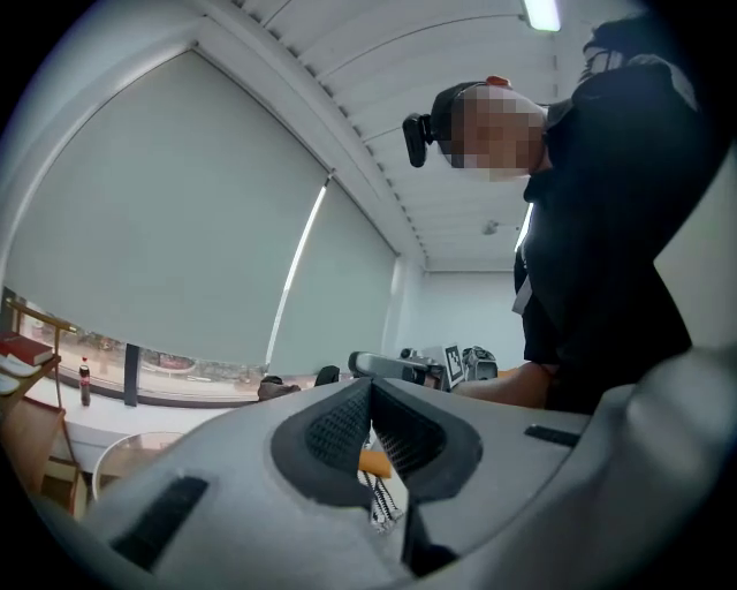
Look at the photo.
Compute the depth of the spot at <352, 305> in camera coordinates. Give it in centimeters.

192.5

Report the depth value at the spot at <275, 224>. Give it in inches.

43.1

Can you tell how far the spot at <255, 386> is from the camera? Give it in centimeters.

110.1

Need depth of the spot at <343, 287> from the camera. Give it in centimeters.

178.6

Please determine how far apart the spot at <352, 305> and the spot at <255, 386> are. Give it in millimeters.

1221

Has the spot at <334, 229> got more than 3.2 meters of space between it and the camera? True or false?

False

